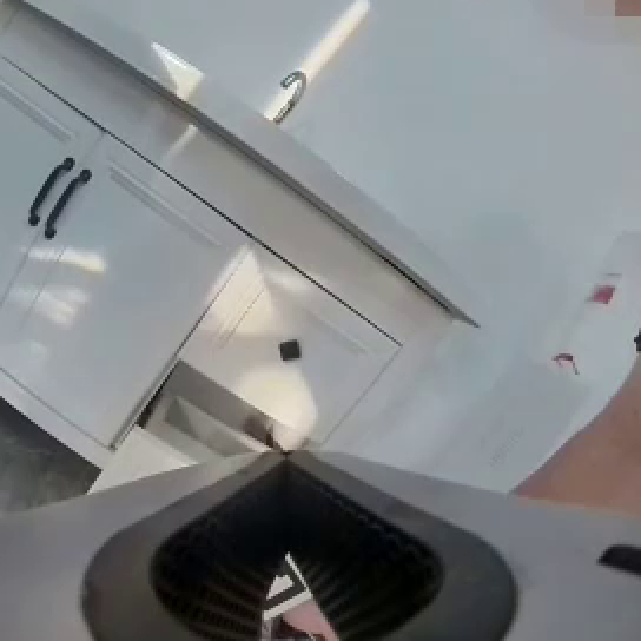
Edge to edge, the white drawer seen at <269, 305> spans 0.286 m.
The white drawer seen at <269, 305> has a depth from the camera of 0.559 m.
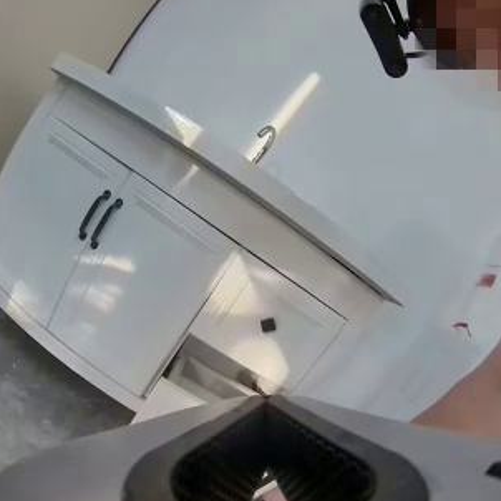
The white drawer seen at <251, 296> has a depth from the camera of 0.552 m.
